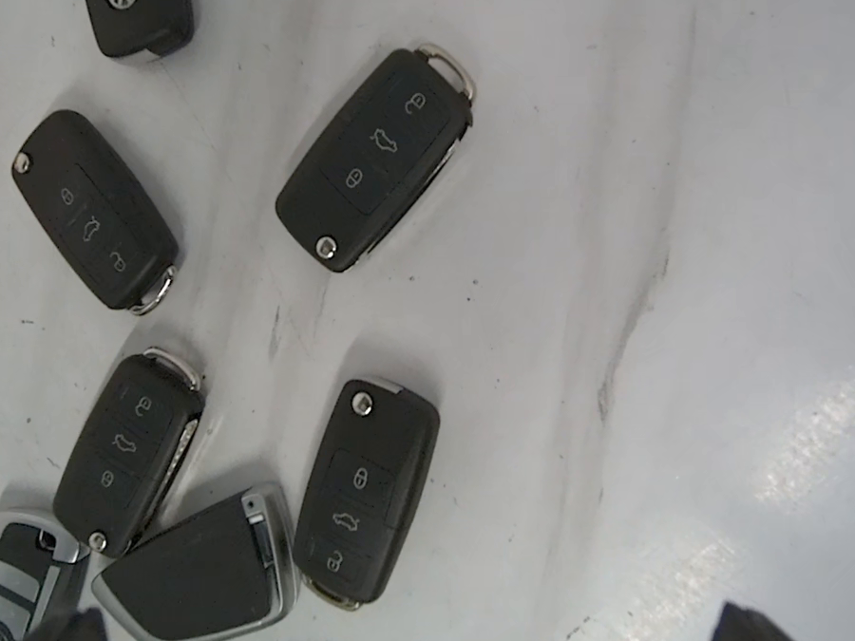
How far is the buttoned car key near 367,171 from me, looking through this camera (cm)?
That's 19.2 centimetres.
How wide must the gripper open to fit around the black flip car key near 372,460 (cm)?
About 3.4 centimetres across.
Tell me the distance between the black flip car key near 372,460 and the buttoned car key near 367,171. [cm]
Somewhere around 8.2 centimetres.
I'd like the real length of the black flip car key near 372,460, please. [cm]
Estimated 6.6 centimetres.
